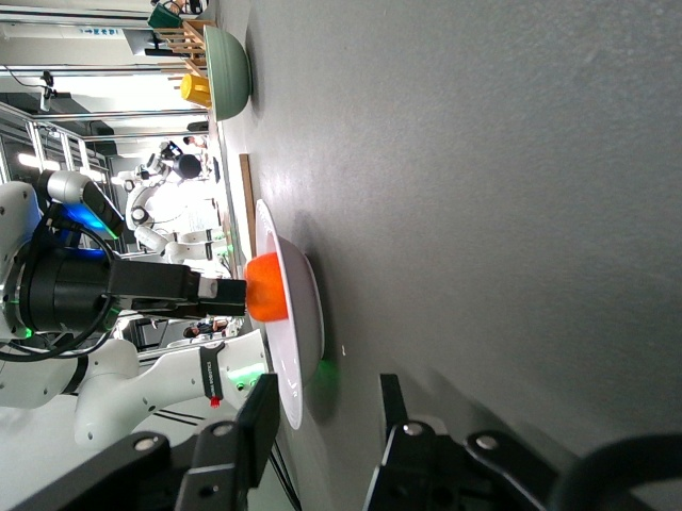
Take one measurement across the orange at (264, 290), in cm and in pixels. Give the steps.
True size ≈ 6.2 cm
Endpoints: (259, 255), (269, 321)
Size in pixels = sqrt((269 - 259)^2 + (321 - 255)^2) = 67 px
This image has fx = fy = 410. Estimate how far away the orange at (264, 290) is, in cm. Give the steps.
Distance from the camera = focal length * true size / size in pixels = 410 * 6.2 / 67 = 37.9 cm
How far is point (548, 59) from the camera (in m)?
0.100
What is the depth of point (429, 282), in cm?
17.0
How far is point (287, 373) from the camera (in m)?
0.421
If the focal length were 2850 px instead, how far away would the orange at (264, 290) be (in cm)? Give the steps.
Distance from the camera = focal length * true size / size in pixels = 2850 * 6.2 / 67 = 263.7 cm
